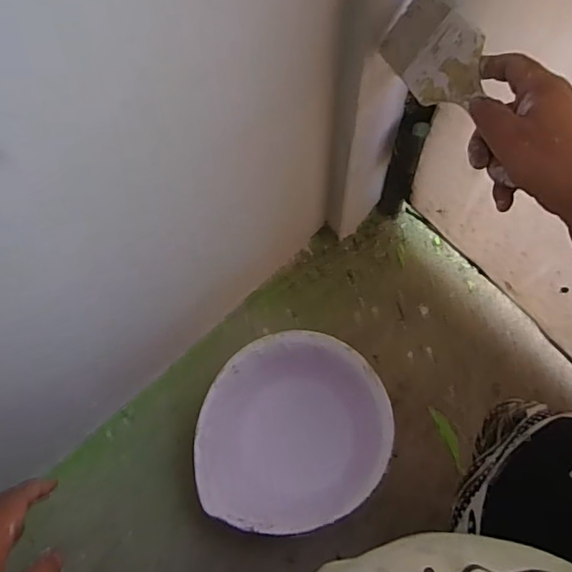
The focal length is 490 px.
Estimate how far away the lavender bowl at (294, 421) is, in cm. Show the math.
Opposite edges: (294, 330), (294, 535)
Physical size: about 26.9 cm
Size in the image = 535 - 330 = 205 px
Distance = focal length * physical size / size in the image = 490 * 26.9 / 205 = 64.3 cm
